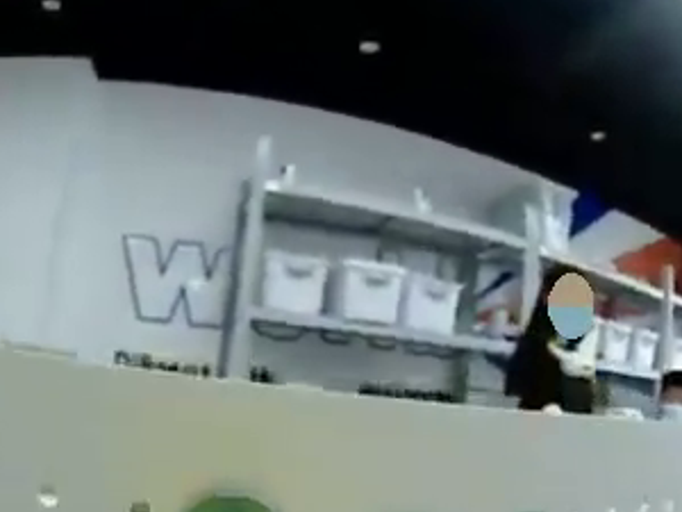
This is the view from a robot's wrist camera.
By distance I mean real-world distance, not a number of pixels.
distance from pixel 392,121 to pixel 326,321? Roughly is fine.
5 feet
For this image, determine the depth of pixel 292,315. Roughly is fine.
7 feet
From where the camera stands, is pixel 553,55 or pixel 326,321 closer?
Pixel 326,321
